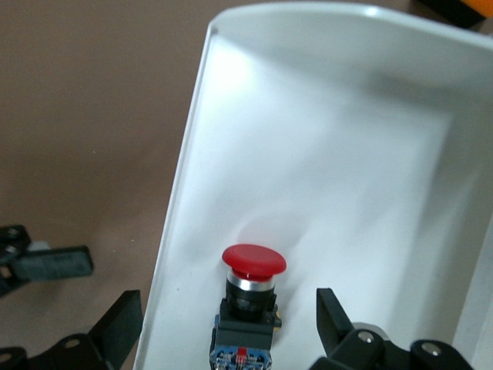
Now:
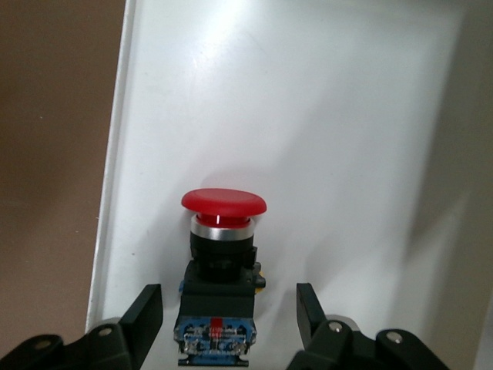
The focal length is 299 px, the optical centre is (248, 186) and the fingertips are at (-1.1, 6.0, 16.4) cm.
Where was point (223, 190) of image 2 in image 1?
[253, 246]
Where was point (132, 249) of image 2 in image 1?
[178, 285]
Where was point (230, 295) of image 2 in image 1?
[253, 331]
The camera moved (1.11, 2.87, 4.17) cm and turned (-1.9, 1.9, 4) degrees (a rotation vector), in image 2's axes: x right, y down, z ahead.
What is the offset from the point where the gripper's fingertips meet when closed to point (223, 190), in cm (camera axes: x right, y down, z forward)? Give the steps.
Match in image 1: (253, 246)
Lens distortion: small
Without the rotation = (253, 246) rotated by (1.9, -1.9, -4) degrees = (247, 236)
Shift in y = 236 - 190 = 46 px
Pixels from centre = 236 - 186 = 50 px
Depth = (focal length * move down - pixels from centre * move ahead) / shift = (299 * 2.87 - 50 * 4.17) / 46 = (858.13 - 208.5) / 46 = 649.63 / 46 = 14.1 cm
Right of the camera = (x - centre x) * depth / focal length = (223 - 248) * 14.1 / 299 = -1.2 cm
Down from the camera = (y - centre y) * depth / focal length = (190 - 186) * 14.1 / 299 = 0.2 cm
Offset = (right, down, depth) - fingertips = (-1.2, 0.2, 14.1) - (-1.1, 6.0, 16.4) = (-0.1, -5.8, -2.3) cm
Between the fingers? no
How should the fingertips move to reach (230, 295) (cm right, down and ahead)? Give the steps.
Match in image 1: (253, 331)
Lens distortion: small
Without the rotation = (253, 331) rotated by (1.9, -1.9, -4) degrees = (253, 319)
Shift in y = 319 - 295 = 24 px
Pixels from centre = 319 - 186 = 133 px
Depth = (focal length * move down - pixels from centre * move ahead) / shift = (299 * 2.87 - 133 * 4.17) / 24 = (858.13 - 554.61) / 24 = 303.52 / 24 = 12.6 cm
Right of the camera = (x - centre x) * depth / focal length = (230 - 248) * 12.6 / 299 = -0.8 cm
Down from the camera = (y - centre y) * depth / focal length = (295 - 186) * 12.6 / 299 = 4.6 cm
Offset = (right, down, depth) - fingertips = (-0.8, 4.6, 12.6) - (-1.1, 6.0, 16.4) = (0.3, -1.4, -3.8) cm
Between the fingers? maybe
